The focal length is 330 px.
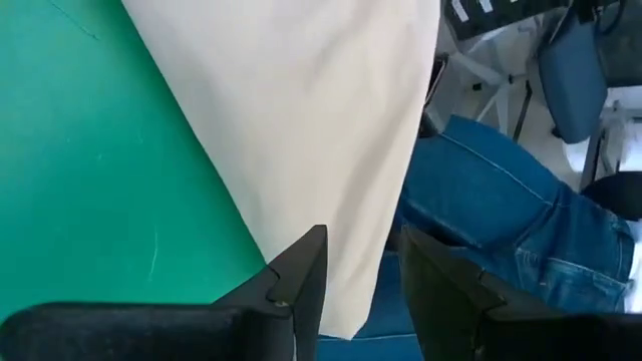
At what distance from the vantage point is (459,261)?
0.251 feet

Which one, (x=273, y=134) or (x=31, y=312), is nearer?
(x=31, y=312)

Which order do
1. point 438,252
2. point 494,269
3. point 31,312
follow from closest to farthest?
1. point 31,312
2. point 438,252
3. point 494,269

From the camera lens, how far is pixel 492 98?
1.608m

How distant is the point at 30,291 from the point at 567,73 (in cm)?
152.8

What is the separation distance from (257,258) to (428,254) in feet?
0.409

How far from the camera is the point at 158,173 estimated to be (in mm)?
153

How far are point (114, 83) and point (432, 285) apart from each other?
149 mm

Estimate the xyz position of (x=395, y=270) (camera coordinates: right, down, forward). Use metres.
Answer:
(0.087, 0.104, 0.394)

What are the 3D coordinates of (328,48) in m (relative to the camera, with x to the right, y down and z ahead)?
(0.002, -0.068, 0.163)

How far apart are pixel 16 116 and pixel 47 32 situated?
3.5cm

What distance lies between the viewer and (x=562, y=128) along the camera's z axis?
4.138 feet

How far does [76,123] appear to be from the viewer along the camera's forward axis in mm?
133

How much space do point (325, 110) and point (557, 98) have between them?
4.553 ft

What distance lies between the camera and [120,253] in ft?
0.473

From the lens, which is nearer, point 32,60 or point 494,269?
point 32,60

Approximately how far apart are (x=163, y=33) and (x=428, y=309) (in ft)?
0.475

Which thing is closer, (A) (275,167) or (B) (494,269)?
(A) (275,167)

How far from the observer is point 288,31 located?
0.513 ft

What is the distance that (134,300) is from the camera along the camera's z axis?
0.486 ft

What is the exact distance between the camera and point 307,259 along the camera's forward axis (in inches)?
3.07

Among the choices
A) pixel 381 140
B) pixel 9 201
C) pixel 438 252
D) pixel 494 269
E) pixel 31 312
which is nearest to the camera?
pixel 31 312

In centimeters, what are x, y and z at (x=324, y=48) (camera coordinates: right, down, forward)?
(0.0, -6.8, 16.2)
